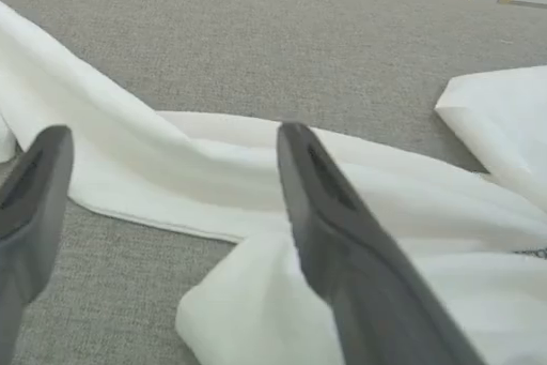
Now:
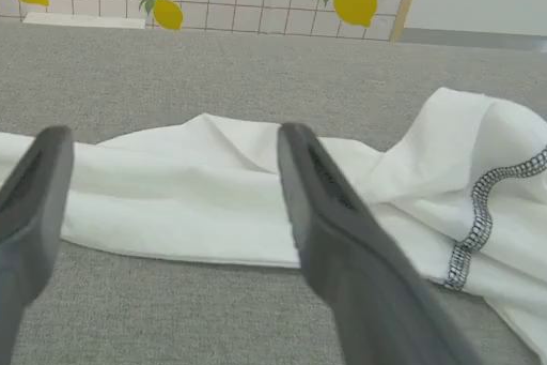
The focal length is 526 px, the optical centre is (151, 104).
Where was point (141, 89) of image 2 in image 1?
[246, 33]
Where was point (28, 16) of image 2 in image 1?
out of view
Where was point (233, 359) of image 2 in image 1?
hidden
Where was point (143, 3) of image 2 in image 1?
out of view
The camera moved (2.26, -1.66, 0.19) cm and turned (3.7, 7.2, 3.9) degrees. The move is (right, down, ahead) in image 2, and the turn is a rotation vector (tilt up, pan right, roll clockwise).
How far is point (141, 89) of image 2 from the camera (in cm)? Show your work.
Same point in image 1: (246, 33)
Lens distortion: small
Without the rotation = (246, 33) rotated by (-3.7, -7.2, -3.9) degrees = (175, 64)
Disparity in x = 175 - 141 = 34 px
Pixels from centre = 175 - 151 = 24 px
Depth = (focal length * move right - pixels from centre * move ahead) / disparity = (526 * 2.26 - 24 * 0.19) / 34 = (1188.76 - 4.56) / 34 = 1184.2 / 34 = 34.8 cm
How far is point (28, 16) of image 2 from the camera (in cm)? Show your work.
Same point in image 1: out of view, so can't triangulate
Estimated depth ~ 97.4 cm
